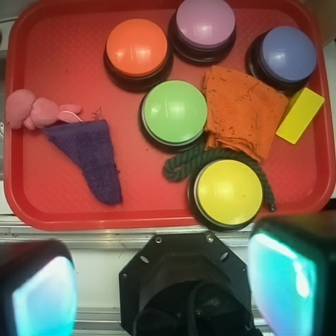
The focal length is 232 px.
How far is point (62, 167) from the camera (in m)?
0.288
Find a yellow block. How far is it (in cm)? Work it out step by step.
Pixel: (301, 116)
Edges: (282, 138), (313, 92)
Apparent size = √((313 - 282)² + (138 - 92)²) = 55 px
Real size ≈ 7.2 cm
Depth = focal length · real size / apparent size = 232 · 7.2 / 55 = 30.4 cm
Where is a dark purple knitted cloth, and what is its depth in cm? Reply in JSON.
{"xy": [90, 157], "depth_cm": 27.7}
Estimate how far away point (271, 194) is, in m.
0.286
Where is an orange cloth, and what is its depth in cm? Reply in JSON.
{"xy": [240, 119], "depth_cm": 27.2}
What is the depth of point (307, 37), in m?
0.281
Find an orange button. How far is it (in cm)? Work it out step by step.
Pixel: (137, 47)
Edges: (105, 49), (167, 49)
Apparent size = 167 - 105 = 62 px
Real size ≈ 7.3 cm
Depth = focal length · real size / apparent size = 232 · 7.3 / 62 = 27.3 cm
